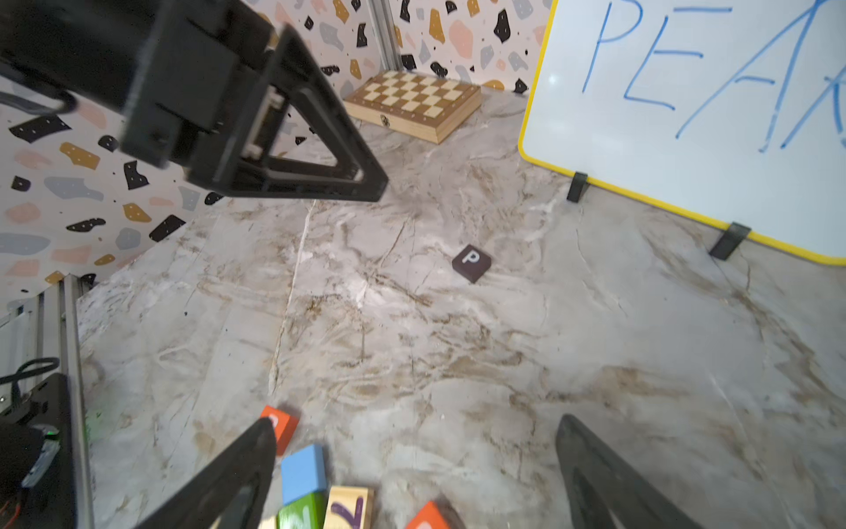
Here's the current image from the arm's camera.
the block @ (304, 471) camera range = 231mm
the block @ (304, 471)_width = 34mm
